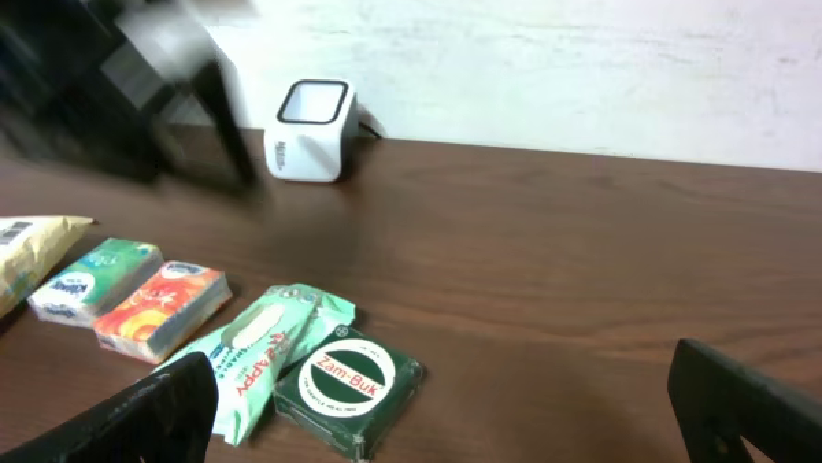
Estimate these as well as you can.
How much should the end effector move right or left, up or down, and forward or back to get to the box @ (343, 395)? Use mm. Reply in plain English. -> Travel 52 millimetres to the left, 119 millimetres down and 116 millimetres forward.
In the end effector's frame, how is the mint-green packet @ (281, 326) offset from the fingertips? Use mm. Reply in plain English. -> Measured from the fingertips in the gripper's frame, the mint-green packet @ (281, 326) lies 98 millimetres to the left, 104 millimetres down and 158 millimetres forward.
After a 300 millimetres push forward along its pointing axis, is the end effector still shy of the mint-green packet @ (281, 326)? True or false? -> False.
